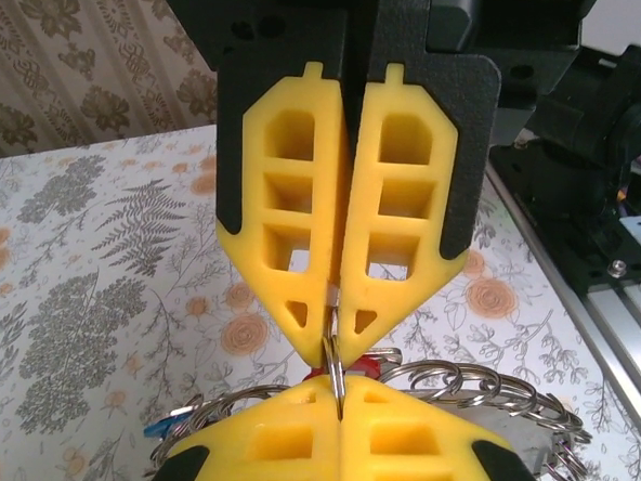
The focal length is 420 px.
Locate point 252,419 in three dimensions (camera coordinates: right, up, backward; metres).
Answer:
(-0.011, -0.030, -0.072)

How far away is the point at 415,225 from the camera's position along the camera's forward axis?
0.09m

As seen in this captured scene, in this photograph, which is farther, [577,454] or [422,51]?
[577,454]

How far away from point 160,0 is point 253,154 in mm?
548

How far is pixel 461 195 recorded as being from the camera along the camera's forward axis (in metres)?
0.08

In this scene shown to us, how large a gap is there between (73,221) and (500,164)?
0.47 meters

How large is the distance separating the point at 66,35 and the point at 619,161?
2.074 ft

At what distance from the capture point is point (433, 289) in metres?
0.09

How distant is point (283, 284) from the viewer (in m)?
0.09

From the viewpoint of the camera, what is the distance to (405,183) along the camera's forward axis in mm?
86

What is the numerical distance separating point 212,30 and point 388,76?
0.158 feet

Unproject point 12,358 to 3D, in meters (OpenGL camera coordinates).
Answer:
(-0.260, -0.099, -0.360)

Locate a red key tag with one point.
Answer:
(368,364)

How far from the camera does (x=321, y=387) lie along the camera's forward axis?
8.4 centimetres

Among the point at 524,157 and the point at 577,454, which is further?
the point at 524,157

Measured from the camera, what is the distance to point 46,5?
52.1 centimetres

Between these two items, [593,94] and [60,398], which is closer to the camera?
[593,94]

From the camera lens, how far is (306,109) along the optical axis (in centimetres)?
8.7

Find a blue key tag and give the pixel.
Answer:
(156, 426)
